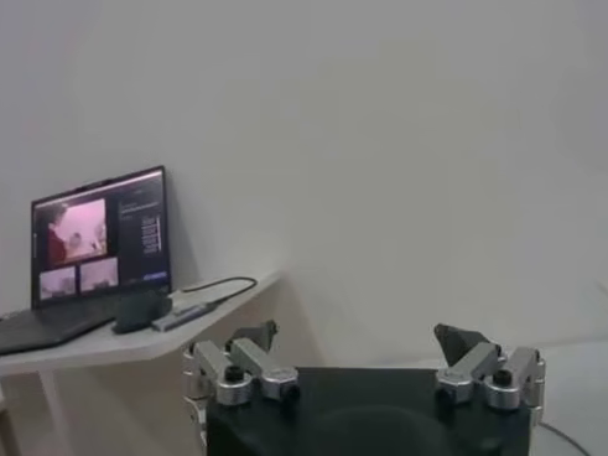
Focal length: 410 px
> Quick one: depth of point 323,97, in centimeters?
about 73.9 centimeters
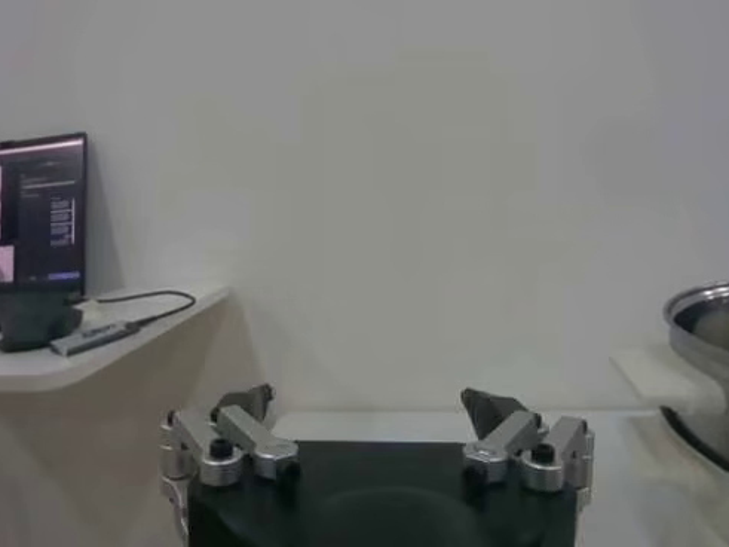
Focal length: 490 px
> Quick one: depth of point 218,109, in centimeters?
about 71.7 centimeters
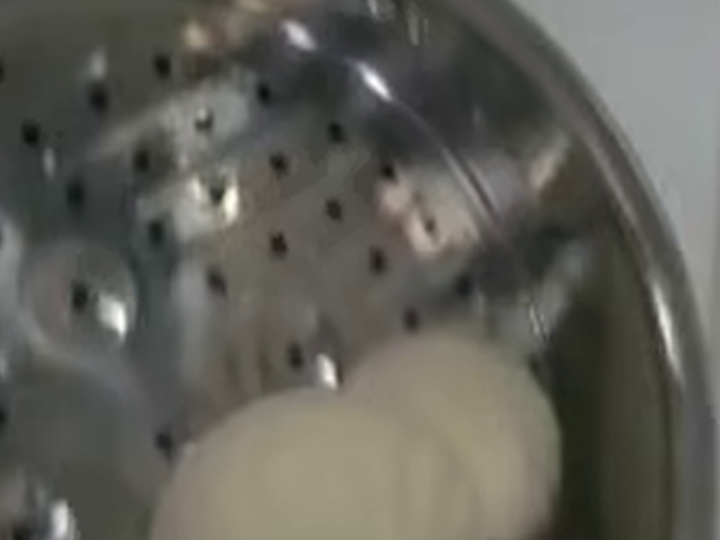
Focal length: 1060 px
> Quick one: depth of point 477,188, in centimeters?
about 36.1 centimeters
